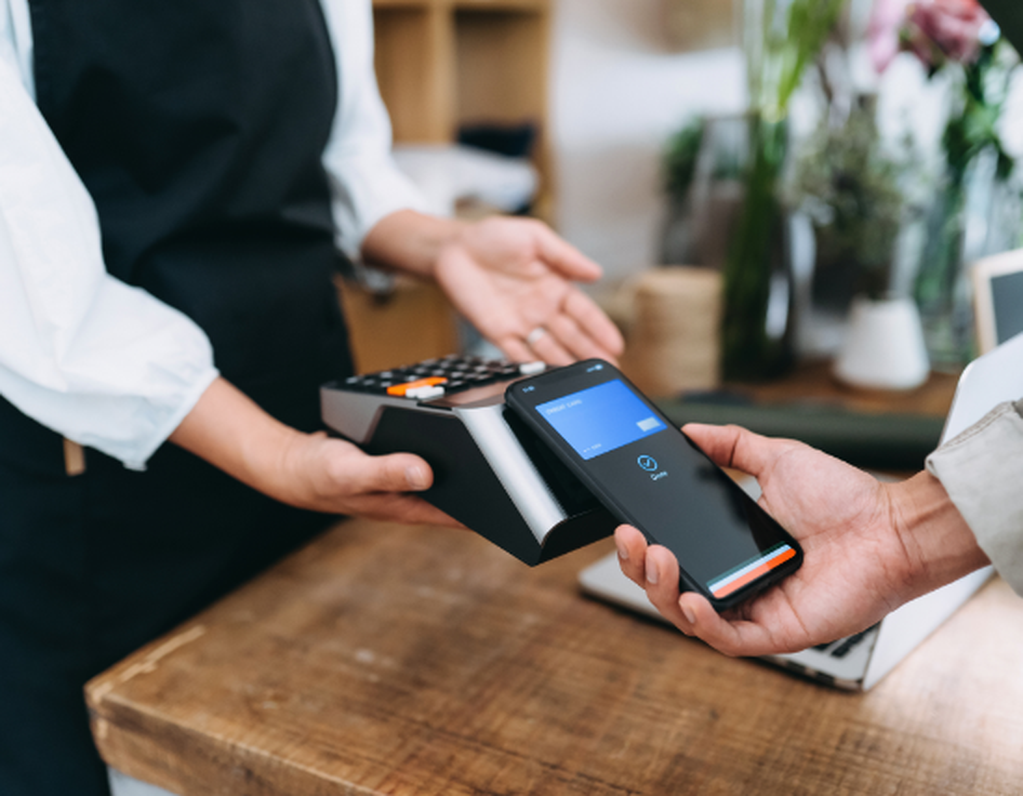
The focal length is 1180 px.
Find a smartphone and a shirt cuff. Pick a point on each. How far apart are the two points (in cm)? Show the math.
Smartphone: pixel (655, 478), depth ≈ 59.0 cm
Shirt cuff: pixel (173, 419), depth ≈ 66.1 cm
Difference in the image plane ≈ 26.2 cm
Depth difference = 66.1 - 59.0 = 7.1 cm
Straight-line distance = sqrt(difference in the image plane^2 + depth difference^2) = sqrt(26.2^2 + 7.1^2) = 27.1 cm
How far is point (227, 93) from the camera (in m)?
0.72
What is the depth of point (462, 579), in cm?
73.9
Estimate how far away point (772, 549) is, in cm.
57.7
